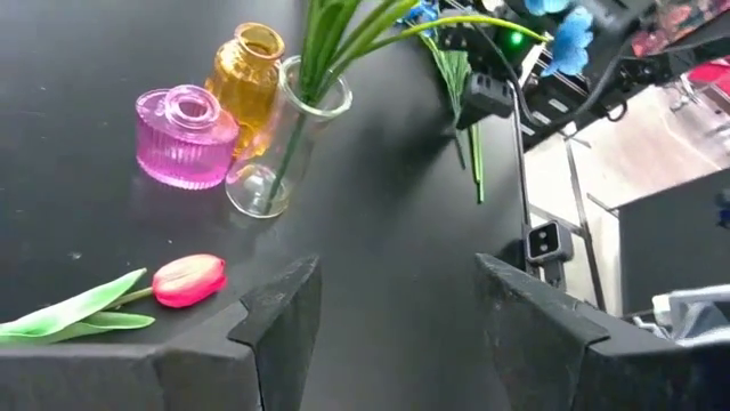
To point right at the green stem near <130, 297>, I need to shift 177 mm to the left and 91 mm down.
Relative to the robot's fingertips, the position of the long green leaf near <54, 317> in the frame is lower.
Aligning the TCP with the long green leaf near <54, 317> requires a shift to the left.
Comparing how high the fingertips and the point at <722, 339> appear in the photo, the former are higher.
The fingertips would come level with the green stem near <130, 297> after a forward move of 123 mm.
